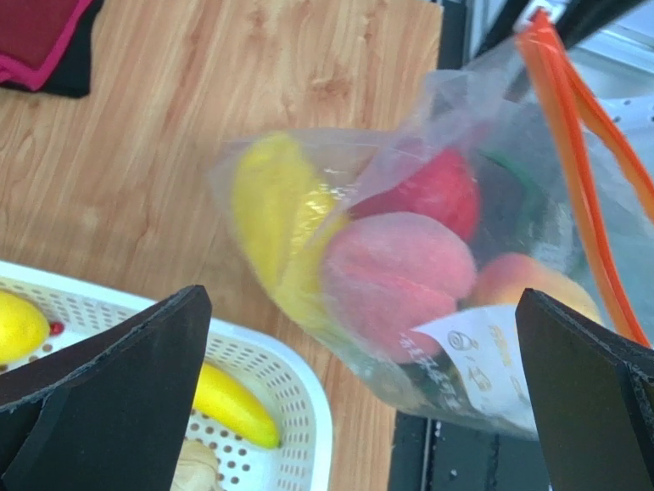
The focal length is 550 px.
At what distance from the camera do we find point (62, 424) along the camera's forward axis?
81 mm

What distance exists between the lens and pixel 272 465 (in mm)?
449

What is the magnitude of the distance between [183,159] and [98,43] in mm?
140

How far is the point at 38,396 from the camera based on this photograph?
79mm

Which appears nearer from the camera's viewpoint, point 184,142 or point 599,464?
point 599,464

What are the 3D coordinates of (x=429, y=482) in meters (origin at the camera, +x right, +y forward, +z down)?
(0.091, 0.482, 0.209)

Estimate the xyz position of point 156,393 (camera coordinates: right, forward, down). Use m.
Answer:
(-0.035, 0.116, 0.030)

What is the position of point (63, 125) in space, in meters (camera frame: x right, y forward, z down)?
(-0.233, 0.502, -0.107)

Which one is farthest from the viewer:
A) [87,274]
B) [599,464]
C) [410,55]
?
[410,55]

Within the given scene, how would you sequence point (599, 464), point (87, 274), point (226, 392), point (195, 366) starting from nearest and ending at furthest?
point (599, 464) < point (195, 366) < point (226, 392) < point (87, 274)

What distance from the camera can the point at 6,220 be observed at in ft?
1.537

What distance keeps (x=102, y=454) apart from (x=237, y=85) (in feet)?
1.644

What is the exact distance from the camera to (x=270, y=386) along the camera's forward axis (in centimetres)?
44.8

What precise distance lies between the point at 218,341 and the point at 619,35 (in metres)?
0.655

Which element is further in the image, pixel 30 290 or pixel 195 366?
pixel 30 290

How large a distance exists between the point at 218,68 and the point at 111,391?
504mm

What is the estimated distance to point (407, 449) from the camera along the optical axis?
492 mm

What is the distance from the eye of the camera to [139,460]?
109 mm

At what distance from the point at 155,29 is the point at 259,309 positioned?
29.7 cm

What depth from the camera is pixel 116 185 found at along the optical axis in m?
0.497

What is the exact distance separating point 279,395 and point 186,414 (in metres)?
0.315

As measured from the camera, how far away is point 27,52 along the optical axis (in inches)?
18.53

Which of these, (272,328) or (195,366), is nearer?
(195,366)
